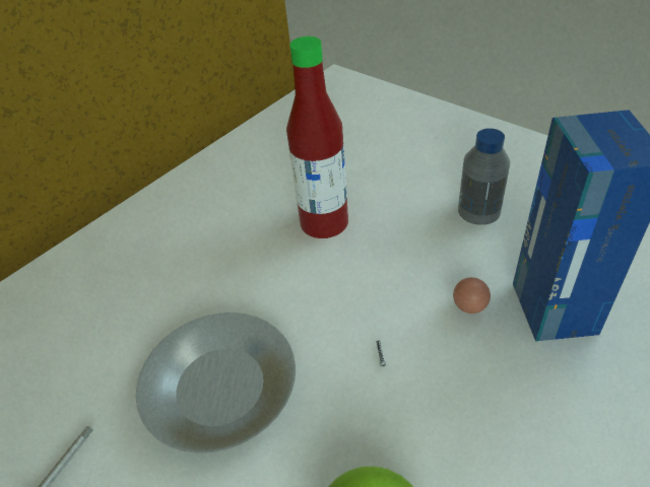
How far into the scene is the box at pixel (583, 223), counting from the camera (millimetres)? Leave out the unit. 446
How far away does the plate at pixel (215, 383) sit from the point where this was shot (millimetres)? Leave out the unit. 547
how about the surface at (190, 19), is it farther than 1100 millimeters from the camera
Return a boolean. False
